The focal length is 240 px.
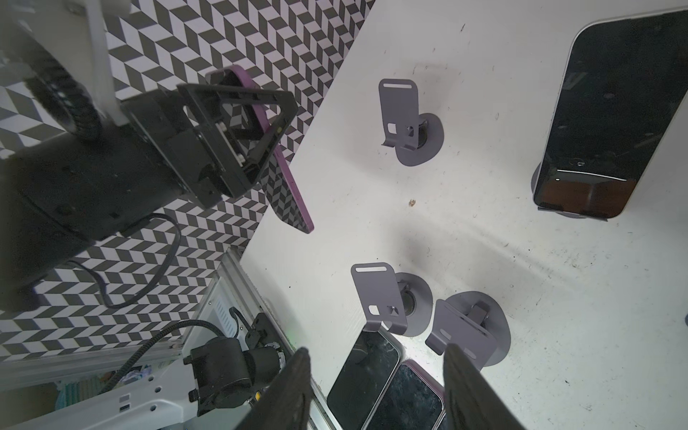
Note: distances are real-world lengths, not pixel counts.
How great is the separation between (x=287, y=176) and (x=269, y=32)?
42.5 centimetres

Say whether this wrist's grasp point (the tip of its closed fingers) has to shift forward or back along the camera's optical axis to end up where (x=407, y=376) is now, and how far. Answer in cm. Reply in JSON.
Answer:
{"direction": "back", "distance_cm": 2.0}

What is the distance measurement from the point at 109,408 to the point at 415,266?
0.41 m

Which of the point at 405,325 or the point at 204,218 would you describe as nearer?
the point at 405,325

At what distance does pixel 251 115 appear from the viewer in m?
0.19

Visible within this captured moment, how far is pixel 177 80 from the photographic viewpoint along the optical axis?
0.40 metres

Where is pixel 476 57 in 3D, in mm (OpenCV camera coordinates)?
(182, -242, 375)

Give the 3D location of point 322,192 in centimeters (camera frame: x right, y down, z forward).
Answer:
(-7.1, -5.6, 47.4)

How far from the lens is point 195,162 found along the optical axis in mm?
144

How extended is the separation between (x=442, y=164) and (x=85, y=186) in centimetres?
36.4

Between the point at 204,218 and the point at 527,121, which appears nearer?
the point at 527,121

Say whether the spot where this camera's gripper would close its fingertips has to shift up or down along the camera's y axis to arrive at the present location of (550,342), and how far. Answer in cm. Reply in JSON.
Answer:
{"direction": "down", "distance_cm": 6.8}

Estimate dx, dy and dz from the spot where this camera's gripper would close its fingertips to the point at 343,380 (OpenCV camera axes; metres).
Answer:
(-0.025, 0.171, 0.267)

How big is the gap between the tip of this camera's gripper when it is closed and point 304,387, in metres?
0.02

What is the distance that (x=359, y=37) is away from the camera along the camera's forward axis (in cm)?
52.2

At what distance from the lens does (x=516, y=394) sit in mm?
261

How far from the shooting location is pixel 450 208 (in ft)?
1.12

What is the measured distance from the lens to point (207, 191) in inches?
6.04

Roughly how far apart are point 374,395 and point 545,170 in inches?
12.99

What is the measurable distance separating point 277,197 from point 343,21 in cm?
53.8

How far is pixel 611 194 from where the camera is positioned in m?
0.21

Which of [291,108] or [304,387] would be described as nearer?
[304,387]

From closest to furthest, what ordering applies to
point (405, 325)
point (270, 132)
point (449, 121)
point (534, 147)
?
1. point (270, 132)
2. point (405, 325)
3. point (534, 147)
4. point (449, 121)

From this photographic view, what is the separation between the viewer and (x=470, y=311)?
30.0 centimetres

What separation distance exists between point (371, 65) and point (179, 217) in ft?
1.60

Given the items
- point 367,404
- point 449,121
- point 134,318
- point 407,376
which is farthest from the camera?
point 134,318

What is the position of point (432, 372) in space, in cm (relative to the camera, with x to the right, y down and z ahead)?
(9.3, 17.8, 30.7)
